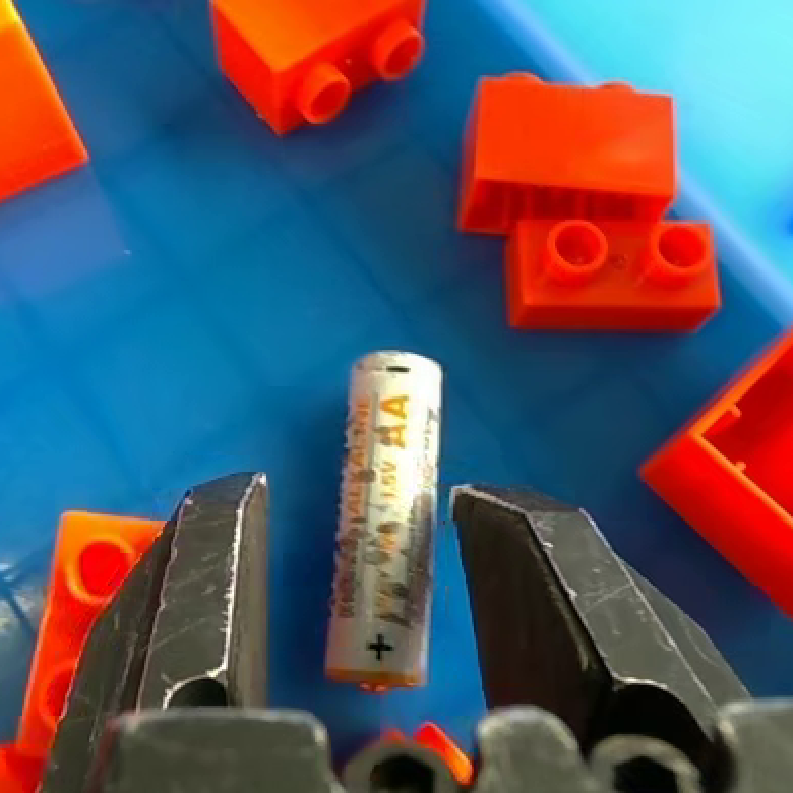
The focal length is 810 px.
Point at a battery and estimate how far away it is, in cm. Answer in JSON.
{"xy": [391, 515], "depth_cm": 11.4}
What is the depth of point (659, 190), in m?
0.122
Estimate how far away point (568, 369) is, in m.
0.134
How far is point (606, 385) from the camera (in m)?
0.133
